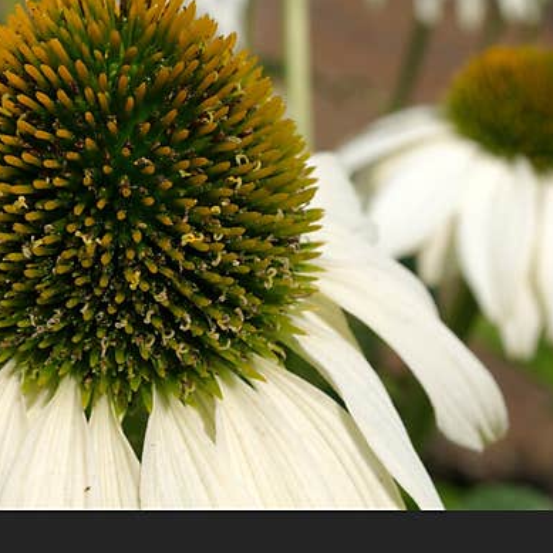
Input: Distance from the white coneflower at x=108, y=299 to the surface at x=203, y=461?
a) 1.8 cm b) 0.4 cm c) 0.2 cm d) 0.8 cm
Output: a
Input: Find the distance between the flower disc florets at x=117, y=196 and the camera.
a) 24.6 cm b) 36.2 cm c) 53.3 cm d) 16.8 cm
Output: d
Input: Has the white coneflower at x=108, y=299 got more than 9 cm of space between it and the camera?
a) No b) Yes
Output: b
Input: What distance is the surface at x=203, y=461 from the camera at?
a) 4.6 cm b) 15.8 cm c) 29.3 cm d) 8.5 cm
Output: b
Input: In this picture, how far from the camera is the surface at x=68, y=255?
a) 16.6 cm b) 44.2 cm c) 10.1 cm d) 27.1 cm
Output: a
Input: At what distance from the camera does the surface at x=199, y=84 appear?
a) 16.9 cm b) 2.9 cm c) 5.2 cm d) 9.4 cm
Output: a
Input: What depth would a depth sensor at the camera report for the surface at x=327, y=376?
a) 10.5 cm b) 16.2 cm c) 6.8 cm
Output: b
